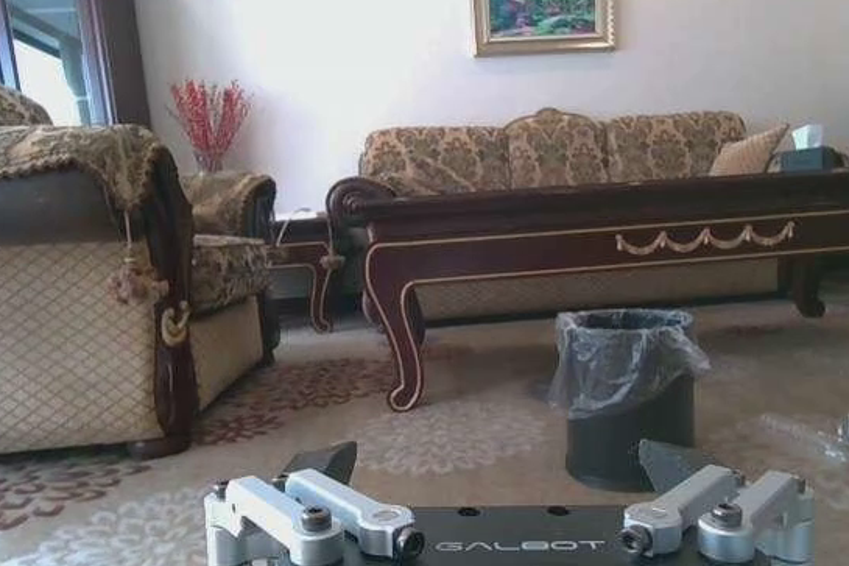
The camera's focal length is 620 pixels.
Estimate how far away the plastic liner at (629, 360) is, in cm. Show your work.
True size ≈ 22.0 cm
Opposite edges: (558, 367), (704, 354)
Apparent size = √((704 - 558)² + (367 - 354)²) = 147 px
Distance from the camera = focal length · true size / apparent size = 620 · 22.0 / 147 = 92.8 cm
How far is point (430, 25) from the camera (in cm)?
331.7
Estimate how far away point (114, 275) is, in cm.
107.6
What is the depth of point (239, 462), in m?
1.212
